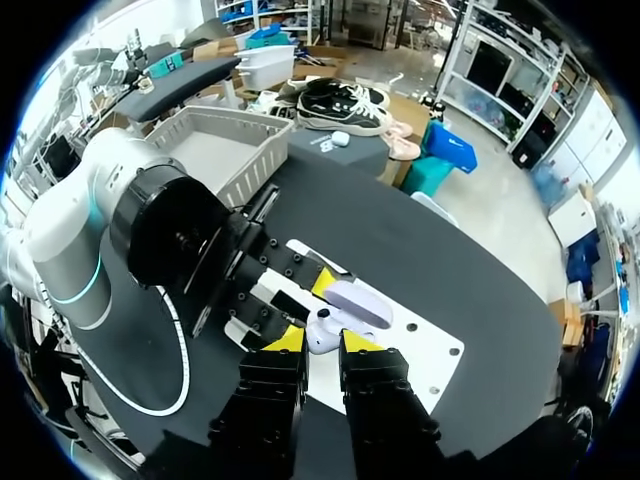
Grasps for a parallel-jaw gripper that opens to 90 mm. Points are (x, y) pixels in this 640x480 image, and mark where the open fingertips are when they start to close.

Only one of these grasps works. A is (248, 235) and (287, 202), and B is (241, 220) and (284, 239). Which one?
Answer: A

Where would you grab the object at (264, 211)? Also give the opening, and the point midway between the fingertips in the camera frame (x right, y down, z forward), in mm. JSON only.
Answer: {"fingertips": [[241, 250], [294, 191]], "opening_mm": 72, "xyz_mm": [-48, -27, 175]}

